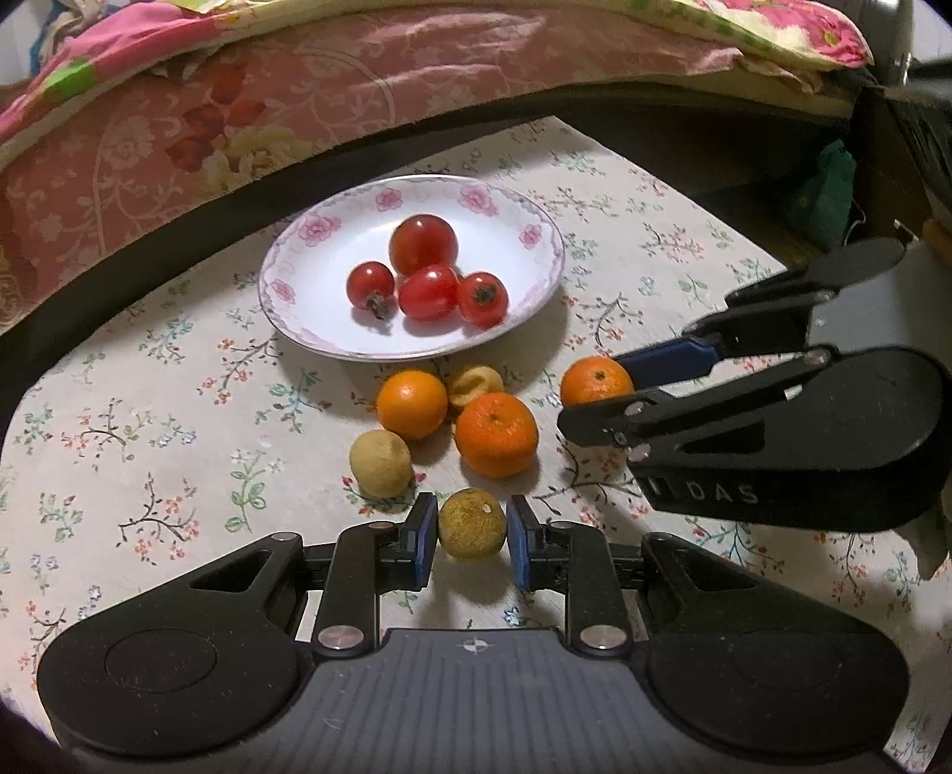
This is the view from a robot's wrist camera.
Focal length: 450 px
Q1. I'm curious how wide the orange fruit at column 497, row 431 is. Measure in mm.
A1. That'd be about 35 mm.

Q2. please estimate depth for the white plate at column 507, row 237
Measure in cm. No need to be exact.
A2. Around 28 cm.

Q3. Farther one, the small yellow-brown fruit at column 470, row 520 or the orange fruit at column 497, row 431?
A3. The orange fruit, I'd say.

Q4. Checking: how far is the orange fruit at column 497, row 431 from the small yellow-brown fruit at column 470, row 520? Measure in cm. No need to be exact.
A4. Roughly 5 cm in a straight line.

